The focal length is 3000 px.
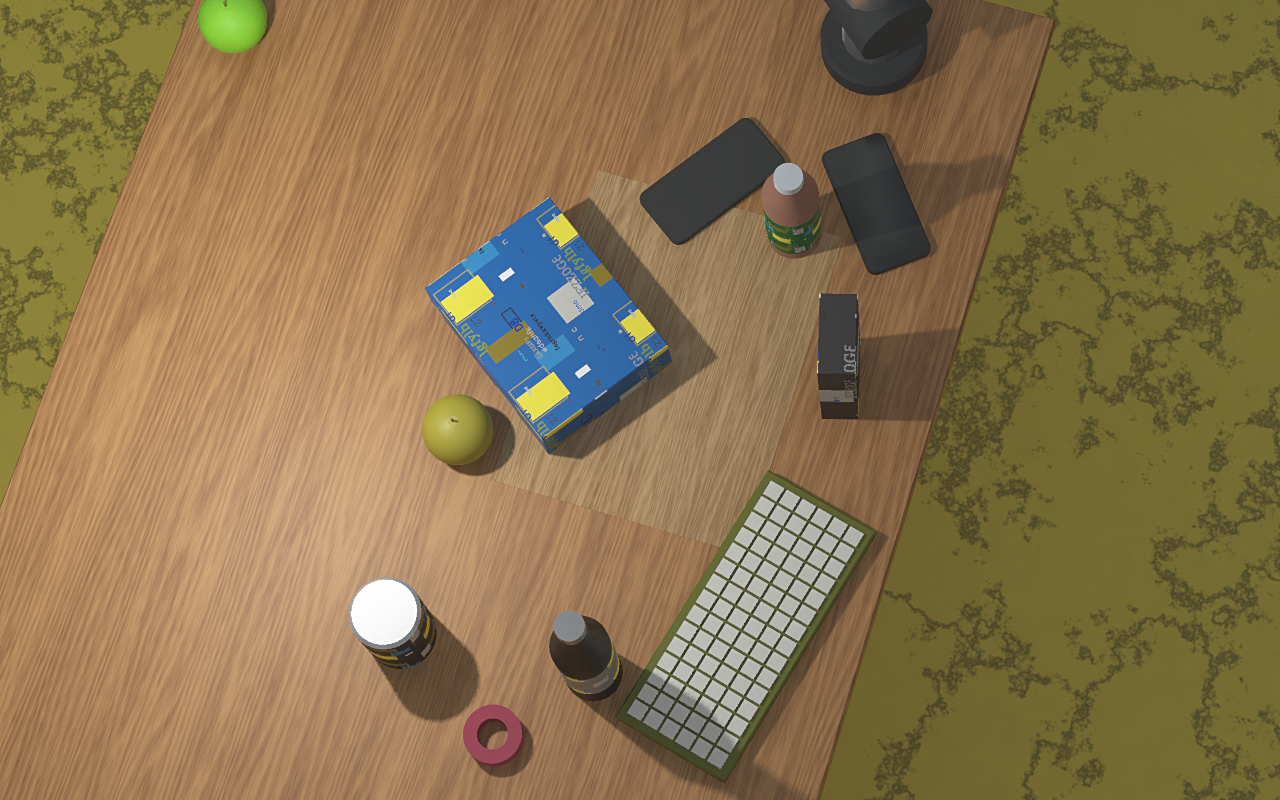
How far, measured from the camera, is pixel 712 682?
3041mm

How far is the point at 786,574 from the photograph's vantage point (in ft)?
10.057

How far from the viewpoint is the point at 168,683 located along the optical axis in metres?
3.107

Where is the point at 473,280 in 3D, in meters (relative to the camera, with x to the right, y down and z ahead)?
(-0.174, -0.125, 3.135)

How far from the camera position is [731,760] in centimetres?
302.0

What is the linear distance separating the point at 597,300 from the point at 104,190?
3.900 ft

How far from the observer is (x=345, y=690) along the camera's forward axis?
3089 millimetres

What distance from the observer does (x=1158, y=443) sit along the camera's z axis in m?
3.848

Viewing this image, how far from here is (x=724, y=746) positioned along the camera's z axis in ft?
9.914

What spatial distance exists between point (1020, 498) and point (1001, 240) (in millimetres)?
350

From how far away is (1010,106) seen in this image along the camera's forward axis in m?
3.204

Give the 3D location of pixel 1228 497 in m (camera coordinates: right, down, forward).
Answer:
(0.750, 0.124, 3.821)

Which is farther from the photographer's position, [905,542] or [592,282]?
[905,542]

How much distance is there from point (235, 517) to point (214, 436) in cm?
9.3

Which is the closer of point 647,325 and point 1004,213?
point 647,325

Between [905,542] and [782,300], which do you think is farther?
[905,542]

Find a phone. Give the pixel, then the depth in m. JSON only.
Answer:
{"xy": [876, 204], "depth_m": 3.178}

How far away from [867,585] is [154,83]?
150.8cm
